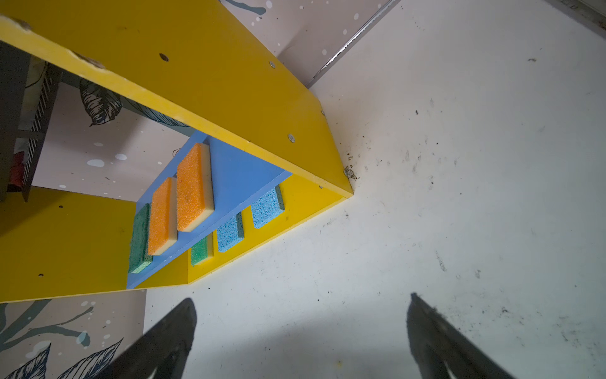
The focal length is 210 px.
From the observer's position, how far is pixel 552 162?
0.206 meters

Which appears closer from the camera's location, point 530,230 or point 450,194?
point 530,230

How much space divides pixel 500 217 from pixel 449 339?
221 mm

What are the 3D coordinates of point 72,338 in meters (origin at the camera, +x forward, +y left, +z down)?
(0.621, 0.672, 0.416)

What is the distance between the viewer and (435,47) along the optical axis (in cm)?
30.2

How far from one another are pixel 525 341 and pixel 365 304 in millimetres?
151

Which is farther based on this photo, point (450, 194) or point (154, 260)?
point (154, 260)

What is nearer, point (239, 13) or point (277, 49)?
point (239, 13)

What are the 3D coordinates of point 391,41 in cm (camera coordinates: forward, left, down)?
(34.9, -14.7, -22.3)

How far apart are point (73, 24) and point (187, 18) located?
10.4 cm

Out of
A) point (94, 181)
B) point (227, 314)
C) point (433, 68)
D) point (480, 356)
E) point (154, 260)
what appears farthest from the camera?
point (94, 181)

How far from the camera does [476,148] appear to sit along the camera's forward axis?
0.247 meters

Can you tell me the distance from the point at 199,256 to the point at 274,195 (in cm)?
26.5

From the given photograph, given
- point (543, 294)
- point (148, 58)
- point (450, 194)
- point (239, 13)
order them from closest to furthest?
point (148, 58) < point (543, 294) < point (450, 194) < point (239, 13)

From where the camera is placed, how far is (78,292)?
16.03 inches

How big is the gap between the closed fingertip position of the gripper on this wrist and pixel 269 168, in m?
0.169

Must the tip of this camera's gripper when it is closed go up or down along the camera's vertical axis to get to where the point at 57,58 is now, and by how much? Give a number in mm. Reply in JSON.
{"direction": "up", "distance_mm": 107}

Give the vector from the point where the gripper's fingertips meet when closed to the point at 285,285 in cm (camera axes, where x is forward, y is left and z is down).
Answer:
(28.0, 2.8, 11.3)

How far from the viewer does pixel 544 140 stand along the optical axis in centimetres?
21.4

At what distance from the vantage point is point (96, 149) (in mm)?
508

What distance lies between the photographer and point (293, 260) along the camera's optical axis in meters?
0.376

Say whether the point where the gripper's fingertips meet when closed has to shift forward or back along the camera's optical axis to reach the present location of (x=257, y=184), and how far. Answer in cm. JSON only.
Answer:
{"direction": "forward", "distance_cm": 15.7}

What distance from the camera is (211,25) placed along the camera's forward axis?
0.219 metres

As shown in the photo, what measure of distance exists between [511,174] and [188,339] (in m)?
0.308

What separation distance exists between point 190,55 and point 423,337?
0.727ft

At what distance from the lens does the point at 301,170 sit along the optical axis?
233 millimetres

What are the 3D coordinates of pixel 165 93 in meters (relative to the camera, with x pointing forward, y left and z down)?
(0.132, 0.085, -0.054)
